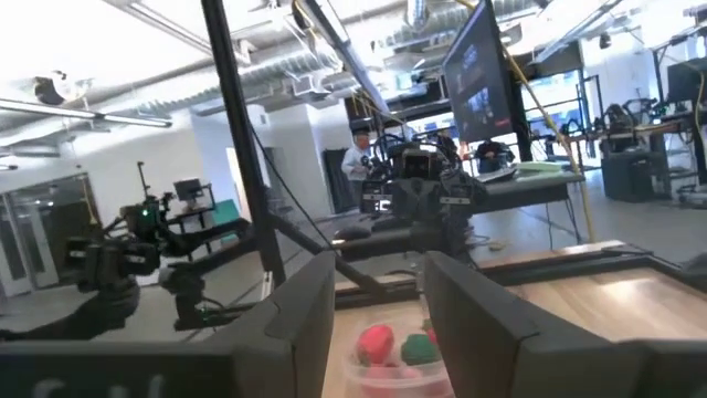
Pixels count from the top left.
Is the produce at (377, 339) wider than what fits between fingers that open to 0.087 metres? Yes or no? No
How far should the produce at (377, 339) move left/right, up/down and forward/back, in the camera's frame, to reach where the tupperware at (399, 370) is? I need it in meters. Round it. right: 0.02, then down: 0.02, then back: 0.04
